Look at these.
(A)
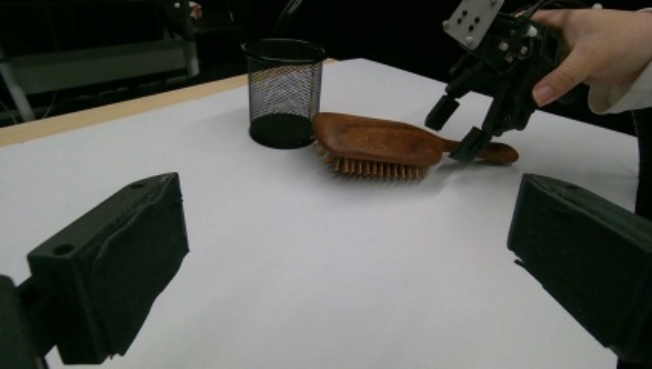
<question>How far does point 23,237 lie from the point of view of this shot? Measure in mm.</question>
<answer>The camera's distance to point 23,237 comes out to 239 millimetres.</answer>
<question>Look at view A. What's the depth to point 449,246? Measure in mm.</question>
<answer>The camera is separated from point 449,246 by 273 millimetres.</answer>
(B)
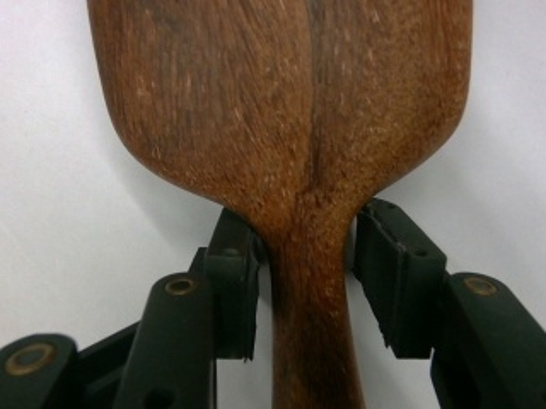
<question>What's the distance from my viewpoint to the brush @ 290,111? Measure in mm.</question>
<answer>The camera's distance to the brush @ 290,111 comes out to 73 millimetres.</answer>
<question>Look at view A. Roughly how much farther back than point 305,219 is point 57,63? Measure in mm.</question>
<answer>Seen from the camera, point 57,63 lies further off than point 305,219 by about 1081 millimetres.</answer>
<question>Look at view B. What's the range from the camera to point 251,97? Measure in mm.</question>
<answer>Relative to the camera, point 251,97 sits at a depth of 73 millimetres.</answer>
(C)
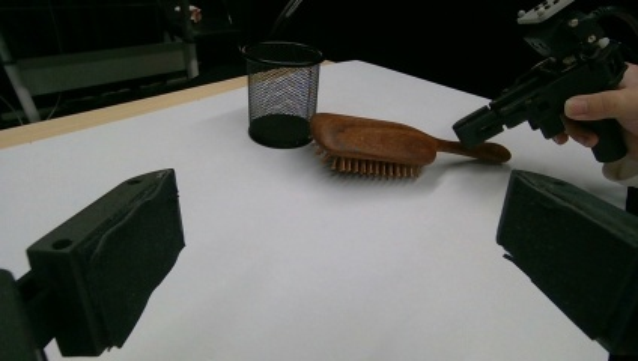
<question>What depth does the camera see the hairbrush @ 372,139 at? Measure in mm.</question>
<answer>Looking through the camera, the hairbrush @ 372,139 is about 322 millimetres away.</answer>
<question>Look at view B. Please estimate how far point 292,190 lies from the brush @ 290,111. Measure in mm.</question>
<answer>The Euclidean distance from point 292,190 to the brush @ 290,111 measures 16 millimetres.</answer>
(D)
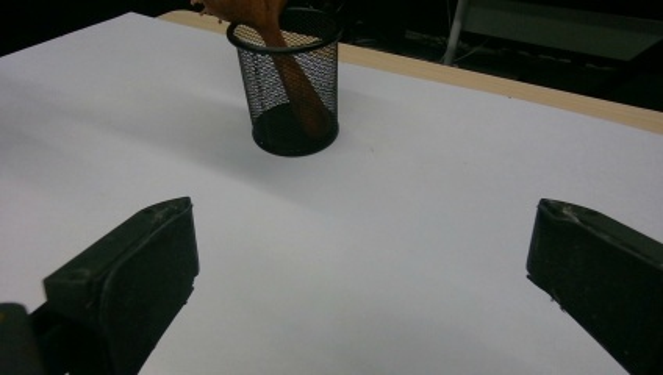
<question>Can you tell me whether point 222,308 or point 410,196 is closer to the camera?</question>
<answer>In the comparison between point 222,308 and point 410,196, the closer to the camera is point 222,308.</answer>
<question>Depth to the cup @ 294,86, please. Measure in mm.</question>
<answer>The photo places the cup @ 294,86 at a depth of 256 millimetres.</answer>
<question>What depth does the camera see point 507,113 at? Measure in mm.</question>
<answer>Point 507,113 appears at a camera distance of 346 millimetres.</answer>
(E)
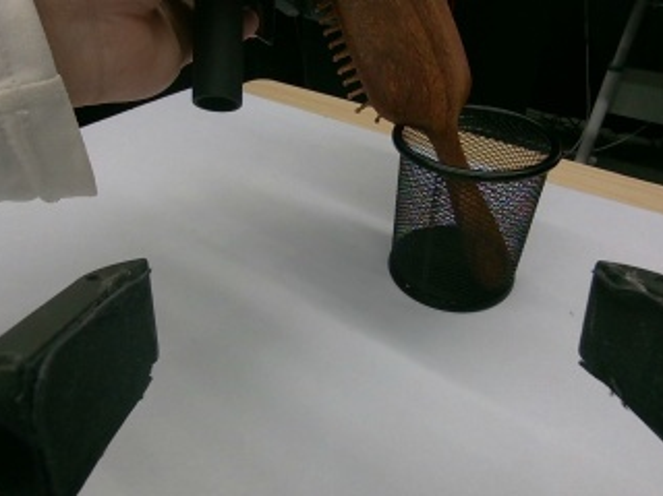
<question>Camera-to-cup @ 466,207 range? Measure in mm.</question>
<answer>The estimated depth of the cup @ 466,207 from the camera is 230 millimetres.</answer>
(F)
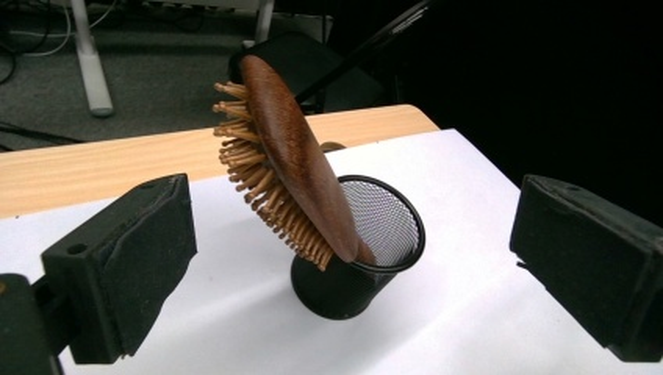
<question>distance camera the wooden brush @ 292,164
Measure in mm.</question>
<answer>From where the picture was taken, the wooden brush @ 292,164 is about 130 millimetres away.</answer>
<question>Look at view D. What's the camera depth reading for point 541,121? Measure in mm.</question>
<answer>Point 541,121 has a depth from the camera of 336 millimetres.</answer>
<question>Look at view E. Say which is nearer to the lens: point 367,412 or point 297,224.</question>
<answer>Measured from the camera, the closer of point 367,412 and point 297,224 is point 367,412.</answer>
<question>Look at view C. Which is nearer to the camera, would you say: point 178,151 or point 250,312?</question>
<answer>Of point 178,151 and point 250,312, nearest the camera position is point 250,312.</answer>
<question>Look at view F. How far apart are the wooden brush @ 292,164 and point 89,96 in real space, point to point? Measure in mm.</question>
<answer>The vector from the wooden brush @ 292,164 to point 89,96 has a length of 1402 millimetres.</answer>
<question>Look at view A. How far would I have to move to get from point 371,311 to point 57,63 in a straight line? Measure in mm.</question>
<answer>In the real scene, point 371,311 and point 57,63 are separated by 1717 millimetres, point to point.</answer>
